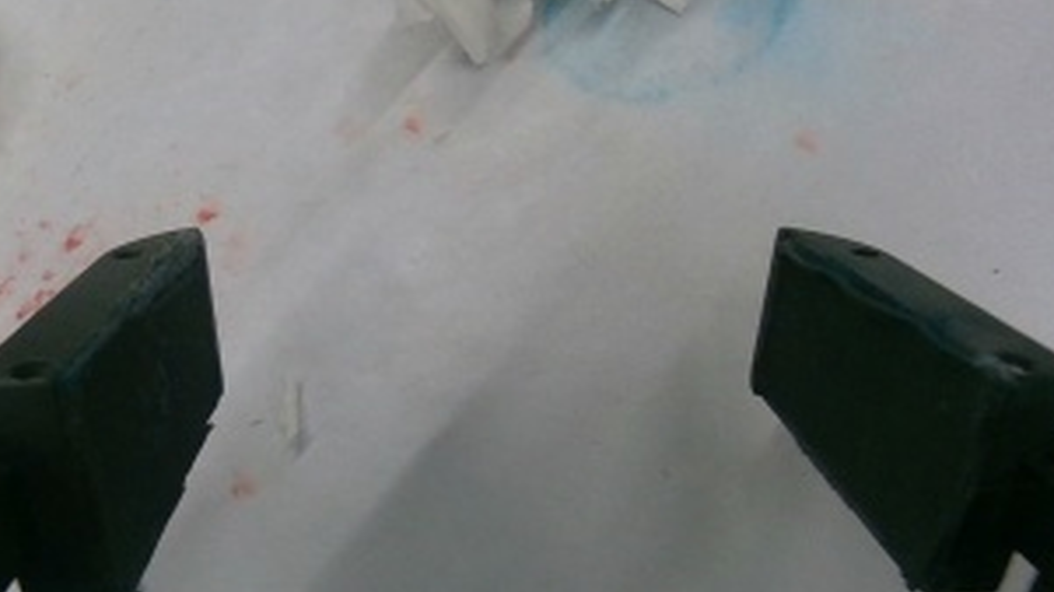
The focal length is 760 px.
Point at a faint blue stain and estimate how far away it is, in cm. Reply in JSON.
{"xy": [635, 54], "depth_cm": 14.2}
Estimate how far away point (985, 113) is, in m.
0.119
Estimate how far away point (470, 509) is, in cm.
11.7
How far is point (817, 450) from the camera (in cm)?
9.1
